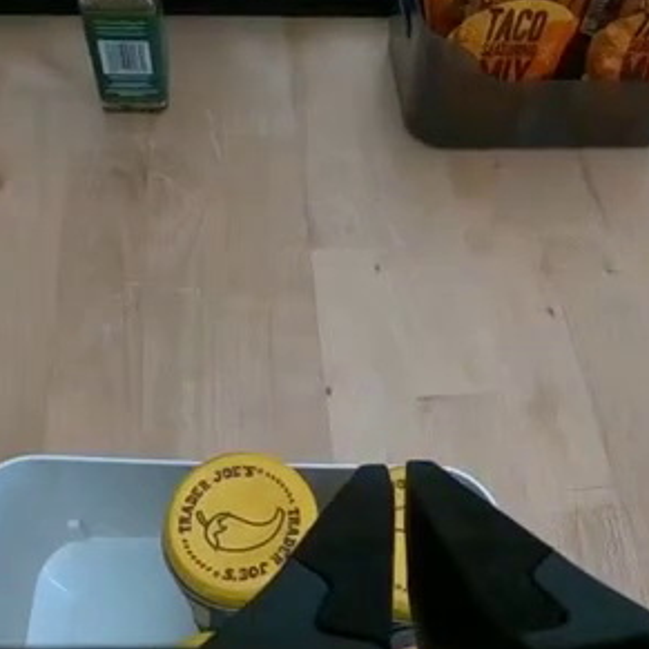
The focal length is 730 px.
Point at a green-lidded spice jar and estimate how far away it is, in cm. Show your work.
Position in the image: (121, 7)
Edge pixels: (88, 42), (163, 34)
Span in the image = √((163 - 88)² + (42 - 34)²) = 75 px
Actual span ≈ 4.3 cm
Depth = focal length · actual span / span in the image = 730 · 4.3 / 75 = 41.9 cm
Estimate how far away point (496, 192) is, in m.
0.45
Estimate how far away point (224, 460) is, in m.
0.24
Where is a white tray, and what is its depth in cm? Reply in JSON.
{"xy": [56, 549], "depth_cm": 32.1}
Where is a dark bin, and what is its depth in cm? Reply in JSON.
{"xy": [467, 110], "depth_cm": 43.9}
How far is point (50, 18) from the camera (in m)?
0.50
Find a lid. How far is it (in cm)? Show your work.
Position in the image: (244, 502)
Edge pixels: (178, 578), (288, 468)
Span in the image = √((288 - 178)² + (578 - 468)²) = 156 px
Actual span ≈ 4.8 cm
Depth = focal length · actual span / span in the image = 730 · 4.8 / 156 = 22.5 cm
